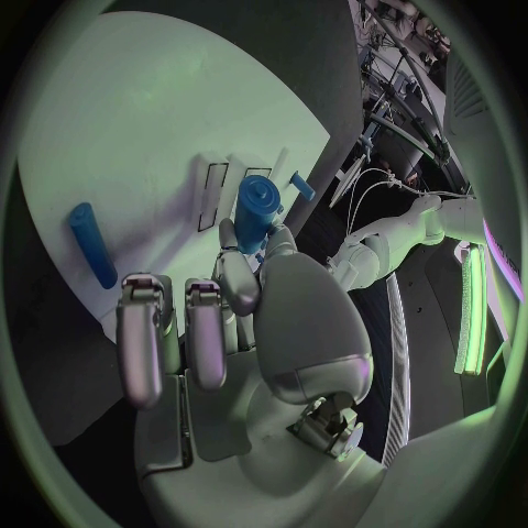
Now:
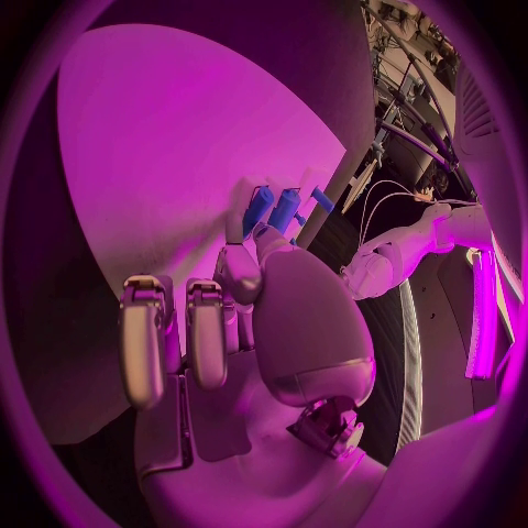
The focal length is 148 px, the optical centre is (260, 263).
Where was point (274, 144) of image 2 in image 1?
[237, 118]
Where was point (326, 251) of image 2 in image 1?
[312, 244]
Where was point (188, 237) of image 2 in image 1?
[141, 221]
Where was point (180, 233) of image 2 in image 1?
[131, 218]
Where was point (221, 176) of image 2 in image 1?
[172, 153]
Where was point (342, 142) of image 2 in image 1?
[326, 128]
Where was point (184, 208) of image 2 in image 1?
[131, 189]
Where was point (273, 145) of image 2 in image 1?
[236, 119]
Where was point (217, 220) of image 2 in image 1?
[173, 203]
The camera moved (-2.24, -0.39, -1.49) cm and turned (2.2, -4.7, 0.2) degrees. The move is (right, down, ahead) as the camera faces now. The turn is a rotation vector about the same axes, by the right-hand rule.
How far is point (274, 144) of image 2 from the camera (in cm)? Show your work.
In image 1: (237, 118)
Lens distortion: too large to triangulate
Estimated depth ≈ 11.2 cm
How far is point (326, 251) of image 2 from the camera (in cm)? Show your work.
In image 1: (312, 244)
Lens distortion: small
With the camera's turn undone = (312, 244) rotated by (-2.2, 4.7, -0.2) degrees = (326, 249)
Disparity in y = 249 - 251 = -2 px, too small to triangulate
Estimated depth ≈ 153.4 cm
